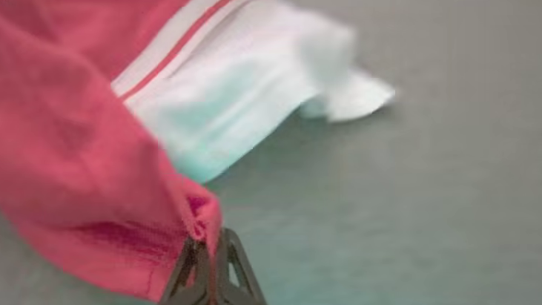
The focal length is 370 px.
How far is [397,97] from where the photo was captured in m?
0.207

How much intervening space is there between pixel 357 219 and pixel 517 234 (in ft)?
0.211

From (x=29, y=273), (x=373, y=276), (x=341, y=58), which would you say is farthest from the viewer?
(x=341, y=58)

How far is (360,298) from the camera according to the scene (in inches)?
5.16

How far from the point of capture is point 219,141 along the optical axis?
0.128m

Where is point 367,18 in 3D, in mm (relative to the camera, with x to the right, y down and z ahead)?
(62, -88, 265)

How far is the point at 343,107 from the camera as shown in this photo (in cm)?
18.1

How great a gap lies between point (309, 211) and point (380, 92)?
7.7 centimetres

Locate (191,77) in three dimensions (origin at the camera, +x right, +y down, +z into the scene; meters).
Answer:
(-0.029, -0.027, 0.134)

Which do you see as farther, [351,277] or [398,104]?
[398,104]

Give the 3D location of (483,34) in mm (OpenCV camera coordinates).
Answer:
(139, -77, 275)

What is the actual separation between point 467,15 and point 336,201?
8.44 inches

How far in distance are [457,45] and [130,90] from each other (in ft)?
0.686

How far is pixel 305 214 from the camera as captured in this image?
5.85 inches

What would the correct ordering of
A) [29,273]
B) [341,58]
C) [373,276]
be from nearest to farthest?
1. [29,273]
2. [373,276]
3. [341,58]

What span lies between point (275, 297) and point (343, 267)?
28 millimetres

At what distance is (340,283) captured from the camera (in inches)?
5.24

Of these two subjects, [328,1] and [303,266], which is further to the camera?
[328,1]

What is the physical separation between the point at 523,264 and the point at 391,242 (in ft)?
0.165

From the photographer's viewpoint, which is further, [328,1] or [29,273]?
[328,1]

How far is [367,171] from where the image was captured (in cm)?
16.9

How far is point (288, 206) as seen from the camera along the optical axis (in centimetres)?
14.9

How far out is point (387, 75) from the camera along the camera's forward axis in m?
0.220
